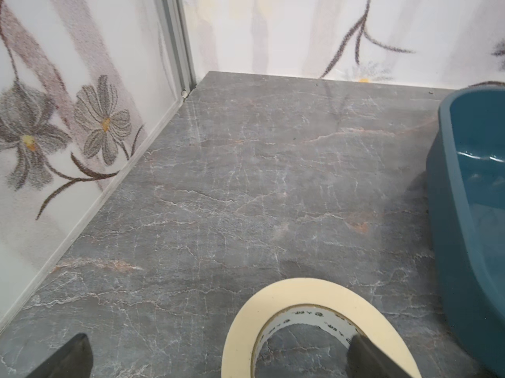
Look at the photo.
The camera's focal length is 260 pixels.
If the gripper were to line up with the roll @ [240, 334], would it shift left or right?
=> Right.
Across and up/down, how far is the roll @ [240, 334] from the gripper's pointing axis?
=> Right 16 mm; down 66 mm.
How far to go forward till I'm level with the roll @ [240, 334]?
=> Around 56 mm.
